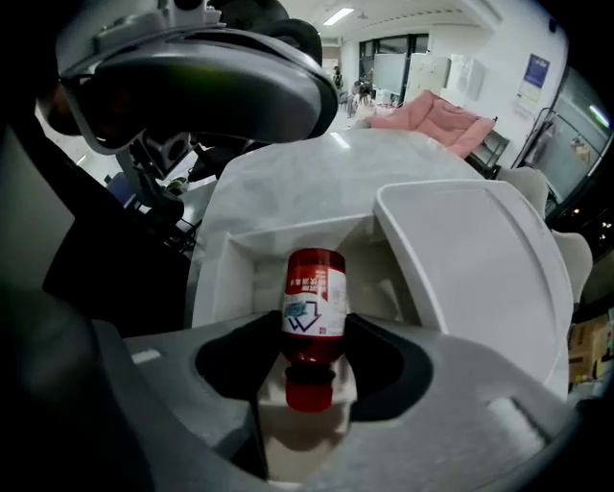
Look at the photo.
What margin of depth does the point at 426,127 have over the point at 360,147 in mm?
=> Approximately 480 millimetres
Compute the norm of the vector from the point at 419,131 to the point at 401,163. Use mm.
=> Approximately 1149 millimetres
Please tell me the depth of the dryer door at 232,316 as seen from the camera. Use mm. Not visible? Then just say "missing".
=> missing
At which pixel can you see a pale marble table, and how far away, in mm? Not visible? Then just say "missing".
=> 288,173, 285 millimetres
